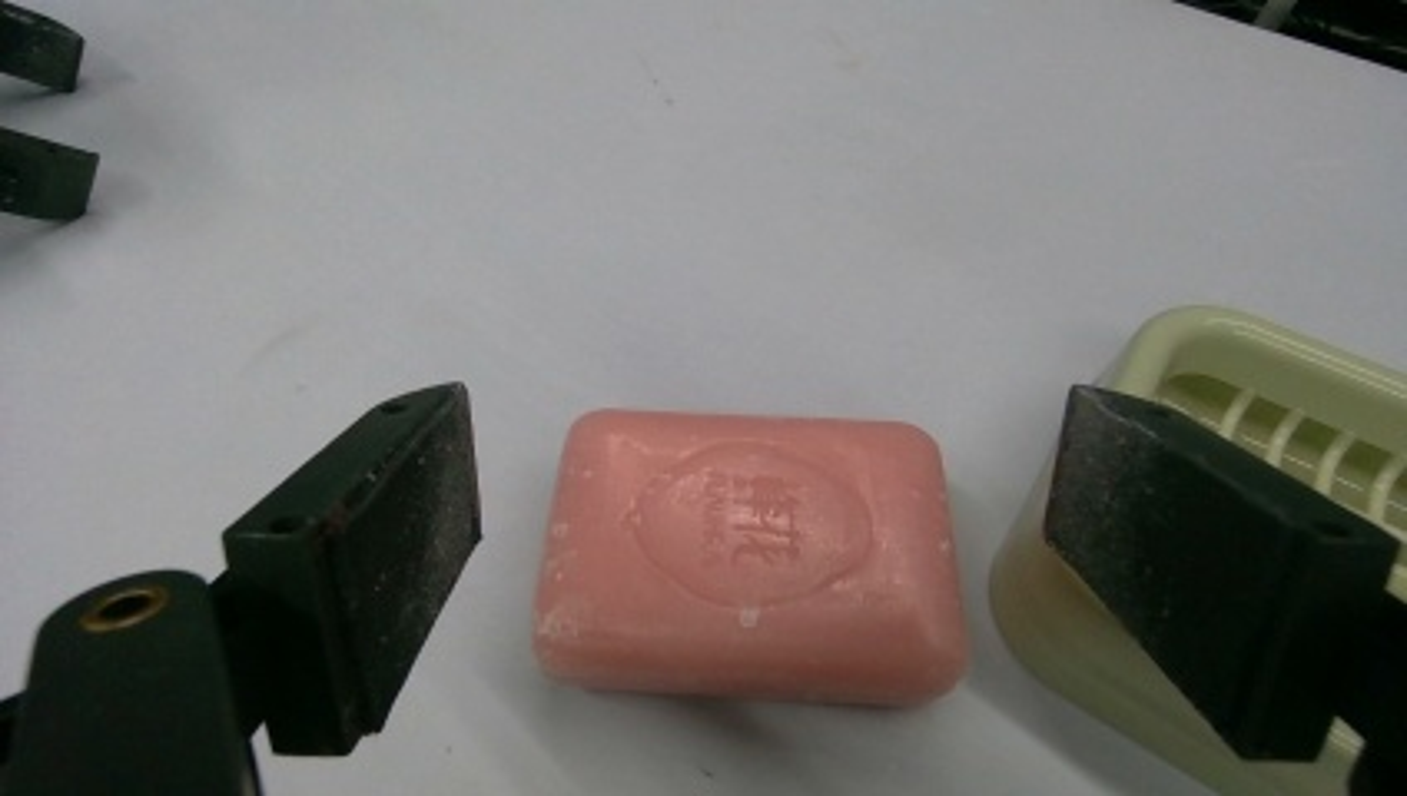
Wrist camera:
The breadth of the soap bar is about 51 millimeters.
Measured end to end, the soap bar is approximately 74 millimeters.
The z-distance from the camera to the soap bar is 128 millimeters.
